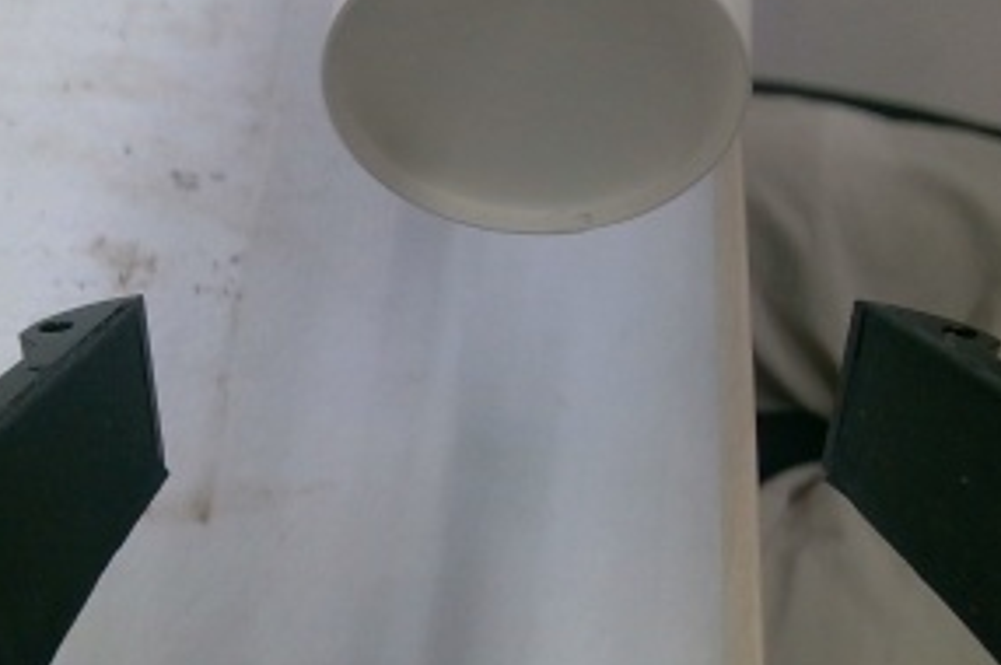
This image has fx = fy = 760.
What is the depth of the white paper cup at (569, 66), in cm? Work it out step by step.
True size ≈ 6.5 cm
Edge pixels: (323, 66), (747, 66)
Size in the image = 747 − 323 = 424 px
Depth = focal length × true size / size in the image = 760 × 6.5 / 424 = 11.7 cm
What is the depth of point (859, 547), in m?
0.350
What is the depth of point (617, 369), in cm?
22.1
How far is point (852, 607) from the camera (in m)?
0.339
